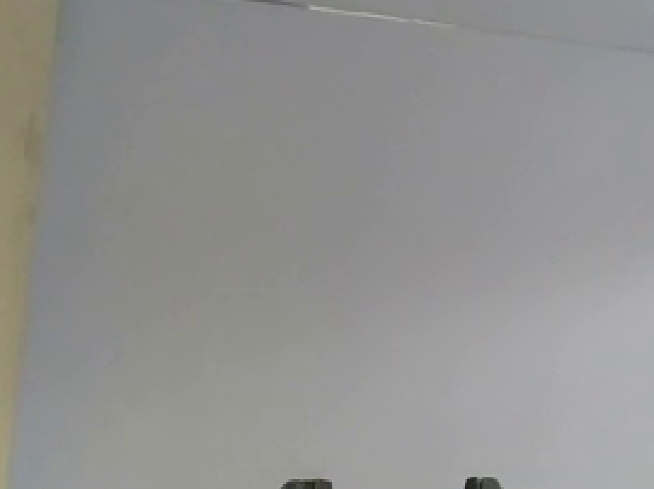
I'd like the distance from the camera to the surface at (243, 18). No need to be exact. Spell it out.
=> Eight hundred ninety-seven millimetres
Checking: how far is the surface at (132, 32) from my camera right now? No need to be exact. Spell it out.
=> Eight hundred seventy-nine millimetres
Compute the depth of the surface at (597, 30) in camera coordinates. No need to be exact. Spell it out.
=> Eight hundred ninety-three millimetres
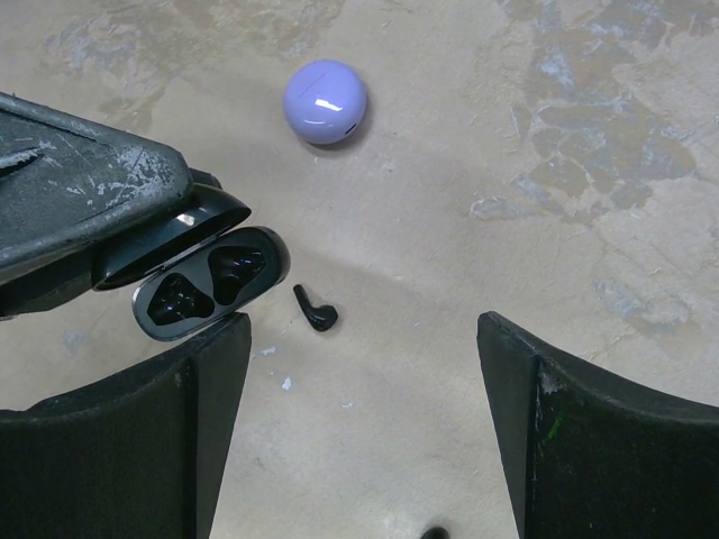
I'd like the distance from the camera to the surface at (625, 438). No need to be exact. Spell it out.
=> Sixty-five millimetres
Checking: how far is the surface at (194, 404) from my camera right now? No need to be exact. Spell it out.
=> One hundred two millimetres
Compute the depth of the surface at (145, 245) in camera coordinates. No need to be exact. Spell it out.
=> One hundred eleven millimetres
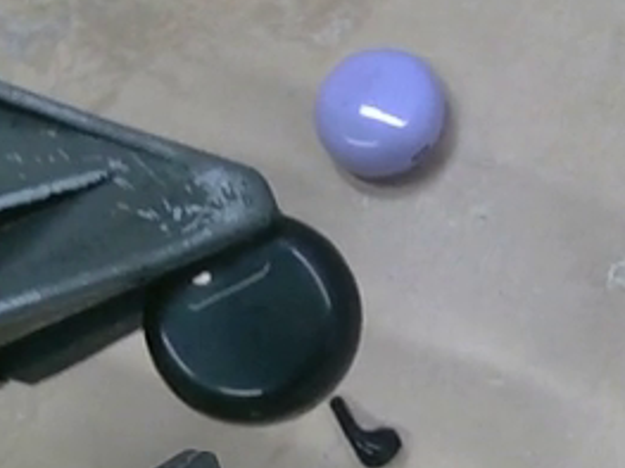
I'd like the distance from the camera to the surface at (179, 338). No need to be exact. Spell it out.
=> Two hundred eleven millimetres
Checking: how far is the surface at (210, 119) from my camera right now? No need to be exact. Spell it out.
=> Four hundred three millimetres
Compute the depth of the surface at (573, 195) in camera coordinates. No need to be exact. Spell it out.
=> Three hundred thirty-nine millimetres
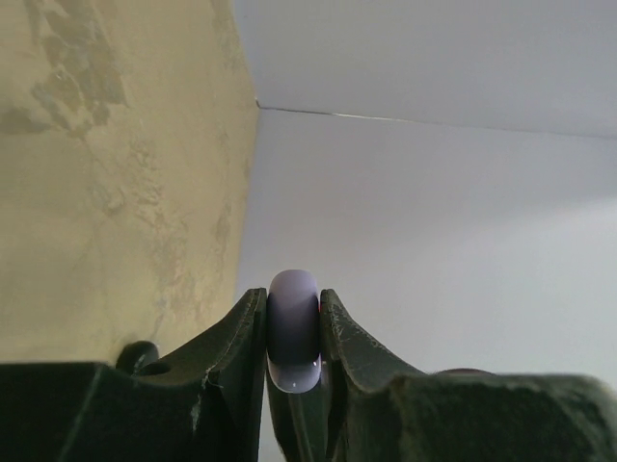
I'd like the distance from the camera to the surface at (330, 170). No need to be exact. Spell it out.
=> Eight hundred twenty-two millimetres
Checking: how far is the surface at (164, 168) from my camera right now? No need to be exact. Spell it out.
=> Three hundred sixty-one millimetres
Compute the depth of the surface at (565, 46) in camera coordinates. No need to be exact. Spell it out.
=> Five hundred eighty-two millimetres
